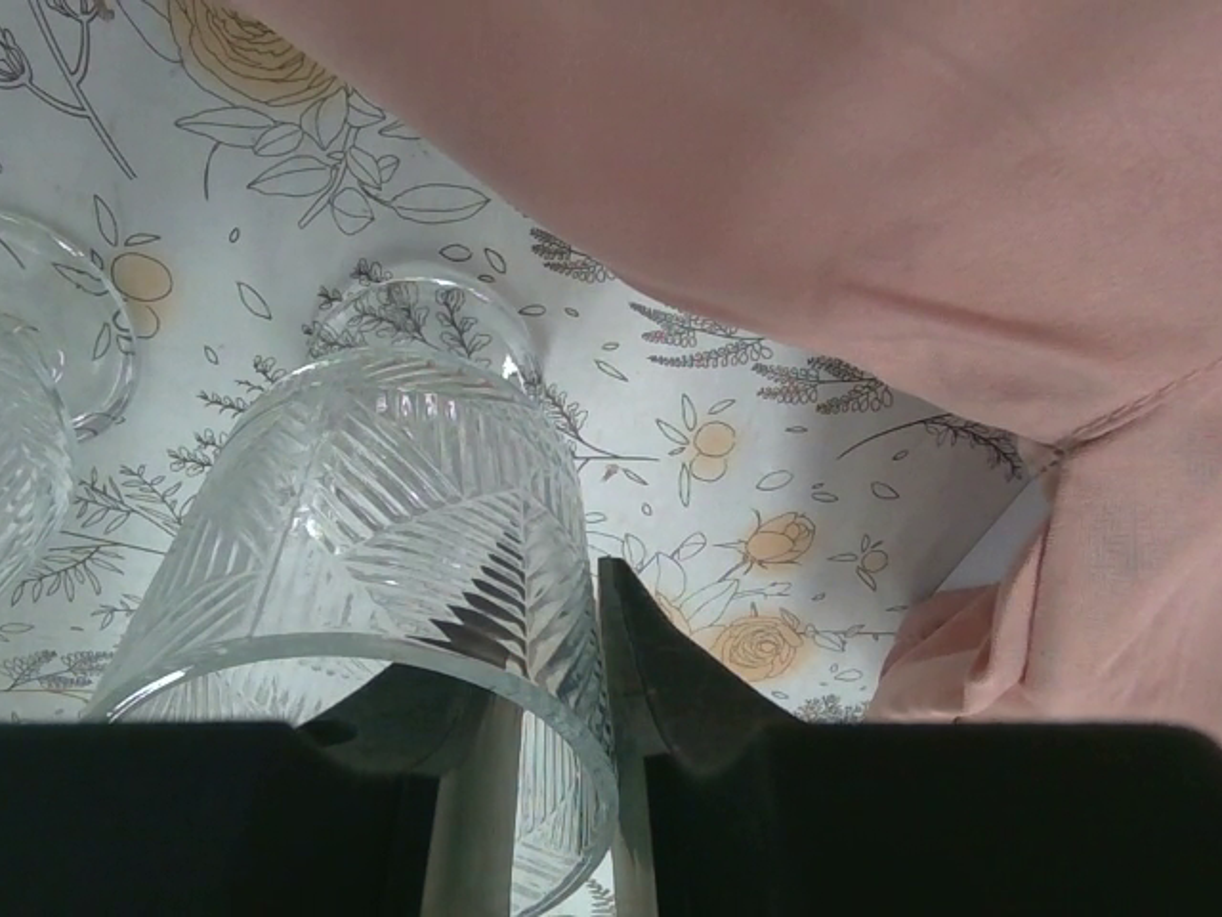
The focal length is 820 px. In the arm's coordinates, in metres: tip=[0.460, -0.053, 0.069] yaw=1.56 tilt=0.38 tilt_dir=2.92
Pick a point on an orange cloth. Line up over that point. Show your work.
Orange cloth: pixel (1026, 199)
Spot straight below the gripper: (547, 426)
Error right in the picture ≈ 0.047 m
Error up in the picture ≈ 0.072 m
Picture right, in the arm's axes = (cos(yaw), sin(yaw)) = (cos(1.56), sin(1.56)) = (0.011, 1.000)
Picture up, in the arm's axes = (-sin(yaw), cos(yaw)) = (-1.000, 0.011)
Move = error right * picture right + error up * picture up = 0.047 * (0.011, 1.000) + 0.072 * (-1.000, 0.011) = (-0.071, 0.048) m
Goal = tip + move = (0.460, -0.053) + (-0.071, 0.048) = (0.389, -0.005) m
Length of the move = sqrt((-0.071)^2 + 0.048^2) = 0.086 m
Lined up before the move (within 0.02 m)? 0.086 >= 0.02, so no
